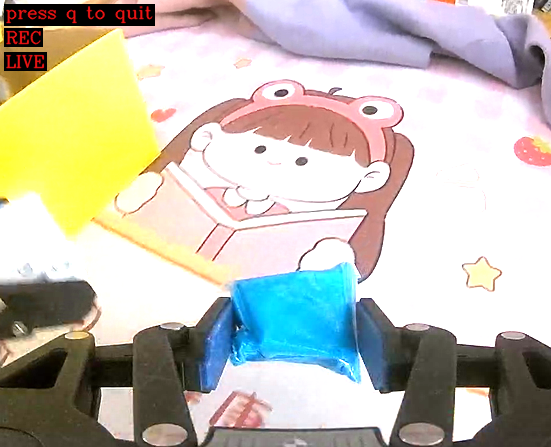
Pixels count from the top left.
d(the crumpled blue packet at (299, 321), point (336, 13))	35 cm.
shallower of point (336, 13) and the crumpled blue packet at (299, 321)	The crumpled blue packet at (299, 321).
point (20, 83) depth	41 cm.
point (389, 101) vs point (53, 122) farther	Point (389, 101).
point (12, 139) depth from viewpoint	23 cm.
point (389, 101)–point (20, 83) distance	40 cm.
